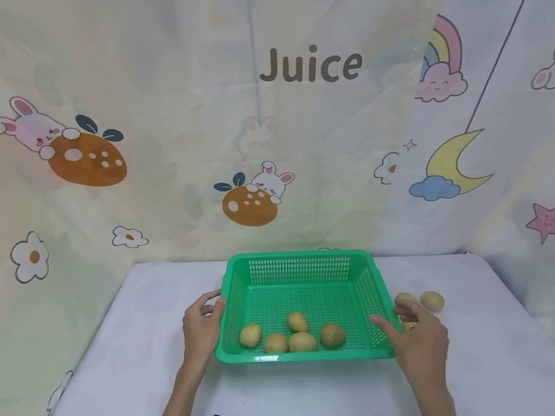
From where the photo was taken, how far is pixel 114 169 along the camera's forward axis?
54.7 centimetres

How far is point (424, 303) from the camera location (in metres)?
0.625

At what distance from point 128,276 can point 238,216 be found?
370 mm

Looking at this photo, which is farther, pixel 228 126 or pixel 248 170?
pixel 248 170

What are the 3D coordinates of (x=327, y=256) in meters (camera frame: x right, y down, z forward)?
(0.124, 0.134, 0.669)

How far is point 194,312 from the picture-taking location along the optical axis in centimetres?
52.0

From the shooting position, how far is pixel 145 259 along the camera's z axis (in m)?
0.785

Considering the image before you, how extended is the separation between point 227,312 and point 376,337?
0.317 metres

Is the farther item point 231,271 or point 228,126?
point 231,271

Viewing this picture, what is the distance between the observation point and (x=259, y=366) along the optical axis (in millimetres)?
536

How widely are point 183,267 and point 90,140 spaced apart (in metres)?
0.452

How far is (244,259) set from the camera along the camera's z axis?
64.9 centimetres

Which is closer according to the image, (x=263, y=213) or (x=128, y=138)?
(x=128, y=138)

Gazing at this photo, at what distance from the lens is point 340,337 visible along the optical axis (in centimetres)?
56.3

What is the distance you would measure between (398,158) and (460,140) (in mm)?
121

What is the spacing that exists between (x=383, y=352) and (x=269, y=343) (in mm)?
235

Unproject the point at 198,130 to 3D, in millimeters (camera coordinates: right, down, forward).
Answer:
(-148, -162, 509)

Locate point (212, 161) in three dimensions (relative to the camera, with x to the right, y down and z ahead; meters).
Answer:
(-0.134, -0.108, 0.558)

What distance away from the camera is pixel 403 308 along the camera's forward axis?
1.559ft

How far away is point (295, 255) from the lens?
672 millimetres

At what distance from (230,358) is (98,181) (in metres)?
0.466
